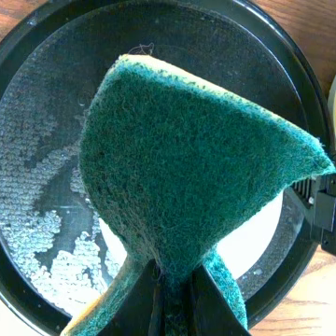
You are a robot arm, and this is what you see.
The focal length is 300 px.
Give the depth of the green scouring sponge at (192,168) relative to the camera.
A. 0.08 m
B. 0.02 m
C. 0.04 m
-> A. 0.08 m
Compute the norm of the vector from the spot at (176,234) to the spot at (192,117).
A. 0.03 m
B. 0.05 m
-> A. 0.03 m
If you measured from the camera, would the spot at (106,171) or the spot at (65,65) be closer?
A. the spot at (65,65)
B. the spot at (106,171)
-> B. the spot at (106,171)
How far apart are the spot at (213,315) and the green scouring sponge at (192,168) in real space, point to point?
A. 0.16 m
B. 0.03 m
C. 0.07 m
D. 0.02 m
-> B. 0.03 m
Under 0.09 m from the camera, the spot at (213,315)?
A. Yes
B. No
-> A. Yes
